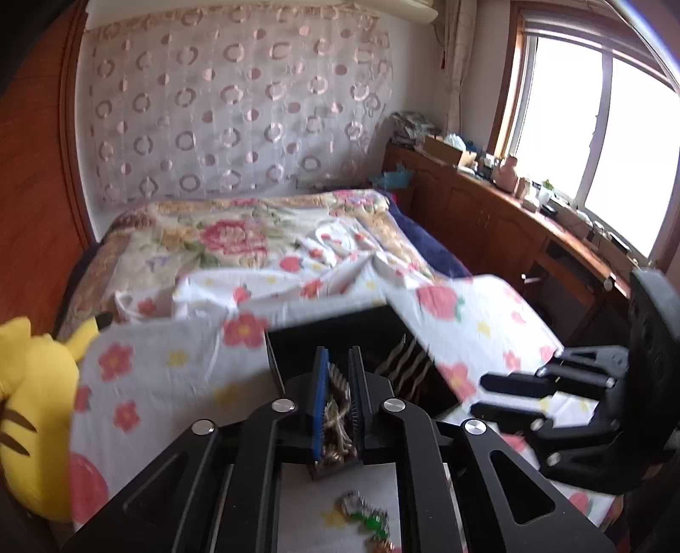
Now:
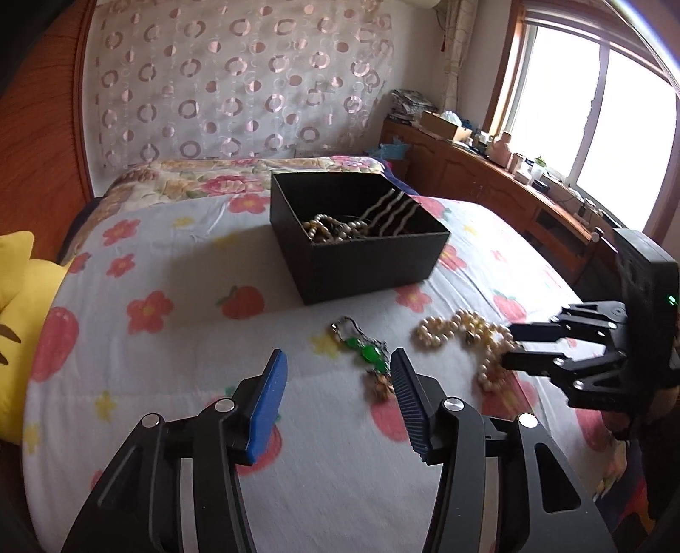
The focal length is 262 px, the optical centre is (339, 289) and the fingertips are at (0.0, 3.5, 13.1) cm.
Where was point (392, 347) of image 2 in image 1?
[392, 512]
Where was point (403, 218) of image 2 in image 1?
[415, 383]
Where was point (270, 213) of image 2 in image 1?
[268, 352]
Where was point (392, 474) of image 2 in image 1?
out of view
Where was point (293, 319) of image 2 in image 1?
[303, 496]
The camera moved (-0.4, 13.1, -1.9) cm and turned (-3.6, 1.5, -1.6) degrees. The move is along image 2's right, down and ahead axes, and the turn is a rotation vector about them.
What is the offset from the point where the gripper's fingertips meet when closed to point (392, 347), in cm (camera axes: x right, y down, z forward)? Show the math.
In image 1: (392, 512)
Lens distortion: too large to triangulate
Depth by eye ≈ 18.4 cm
Right of the camera = (x − centre x) × depth ÷ focal length = (392 − 339) × 18.4 ÷ 262 = 3.7 cm
Down from the camera = (y − centre y) × depth ÷ focal length = (347 − 289) × 18.4 ÷ 262 = 4.1 cm
Offset = (right, down, depth) − fingertips = (3.7, 4.1, 18.4) − (0.0, 3.5, 13.1) = (3.7, 0.6, 5.3) cm
Is that point where the fingertips would close? no
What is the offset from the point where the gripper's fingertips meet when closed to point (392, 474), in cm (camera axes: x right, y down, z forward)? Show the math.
In image 1: out of view, so can't triangulate
Depth by eye ≈ 11.8 cm
Right of the camera ≈ 2.9 cm
Down from the camera ≈ 10.3 cm
Offset = (right, down, depth) − fingertips = (2.9, 10.3, 11.8) − (0.0, 3.5, 13.1) = (2.9, 6.8, -1.3) cm
Is that point where the fingertips would close? no
